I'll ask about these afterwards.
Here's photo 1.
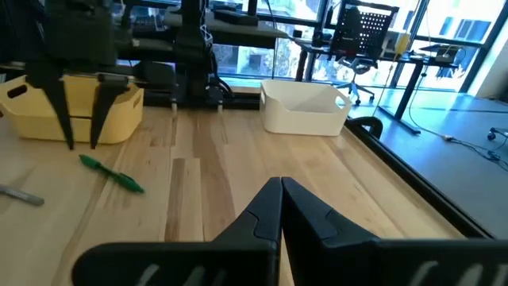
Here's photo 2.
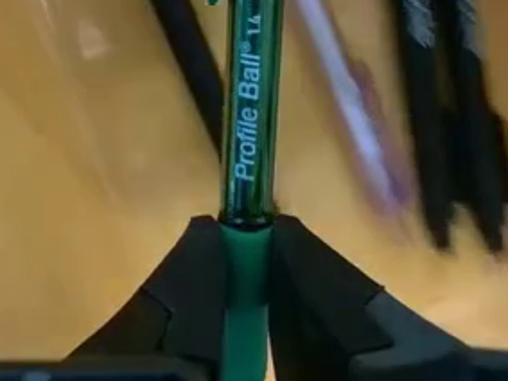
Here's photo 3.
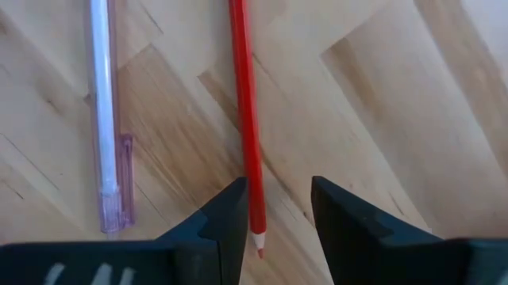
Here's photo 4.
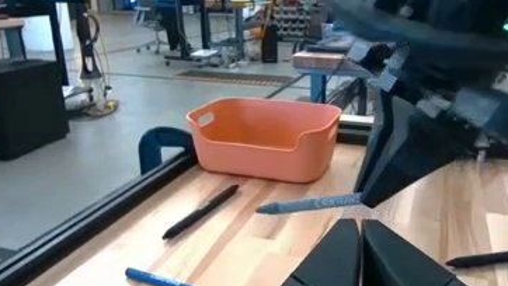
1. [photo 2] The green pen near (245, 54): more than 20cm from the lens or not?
No.
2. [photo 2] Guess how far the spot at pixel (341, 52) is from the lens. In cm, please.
16.9
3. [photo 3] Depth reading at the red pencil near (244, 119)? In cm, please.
10.8
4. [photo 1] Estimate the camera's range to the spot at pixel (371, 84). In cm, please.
367.5
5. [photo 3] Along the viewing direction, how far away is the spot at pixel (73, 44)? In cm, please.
10.1
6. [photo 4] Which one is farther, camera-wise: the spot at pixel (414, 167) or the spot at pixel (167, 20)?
spot at pixel (167, 20)
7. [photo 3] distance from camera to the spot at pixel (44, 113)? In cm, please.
10.6
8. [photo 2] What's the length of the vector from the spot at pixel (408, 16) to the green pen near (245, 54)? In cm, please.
9.2
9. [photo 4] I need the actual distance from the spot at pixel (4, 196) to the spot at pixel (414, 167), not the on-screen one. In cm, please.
281.7
